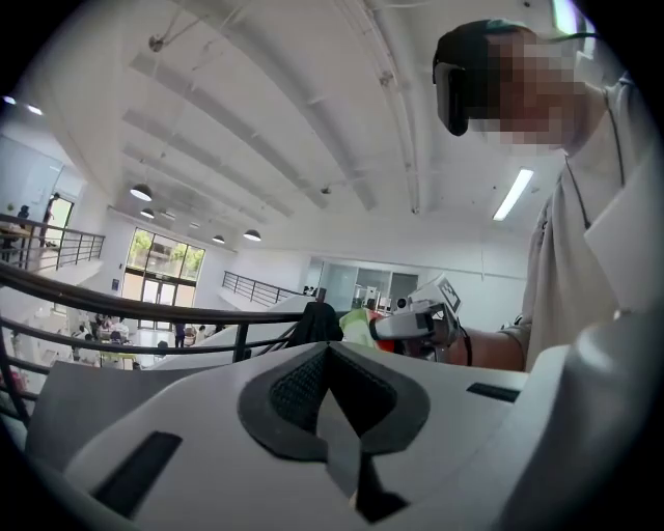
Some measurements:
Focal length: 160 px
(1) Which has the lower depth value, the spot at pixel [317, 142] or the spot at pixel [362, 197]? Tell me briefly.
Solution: The spot at pixel [317, 142], by the look of it.
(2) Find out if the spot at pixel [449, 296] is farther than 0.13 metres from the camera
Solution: Yes.
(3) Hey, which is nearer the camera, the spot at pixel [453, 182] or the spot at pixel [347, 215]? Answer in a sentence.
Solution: The spot at pixel [453, 182] is closest.
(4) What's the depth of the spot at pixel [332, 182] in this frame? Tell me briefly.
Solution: Roughly 3.22 metres.
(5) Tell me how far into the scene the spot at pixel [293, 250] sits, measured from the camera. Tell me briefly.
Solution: Somewhere near 4.92 metres.
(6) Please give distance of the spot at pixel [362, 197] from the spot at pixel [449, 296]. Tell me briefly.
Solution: approx 3.45 metres
